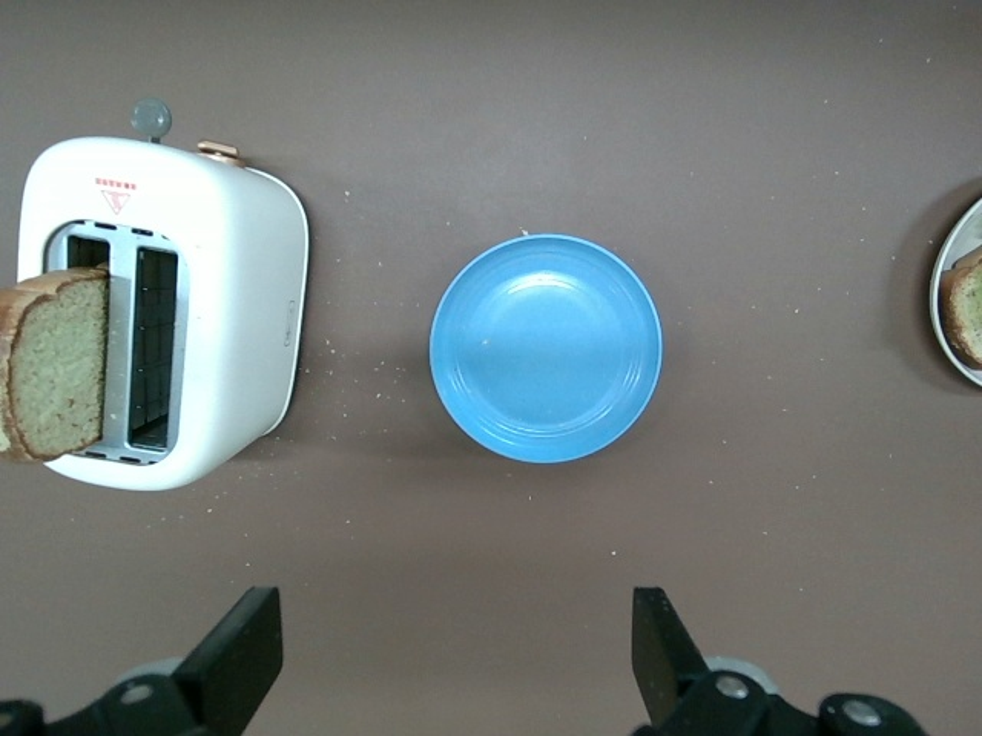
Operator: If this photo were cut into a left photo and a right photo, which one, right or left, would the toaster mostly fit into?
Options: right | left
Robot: left
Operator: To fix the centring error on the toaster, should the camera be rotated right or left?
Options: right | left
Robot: left
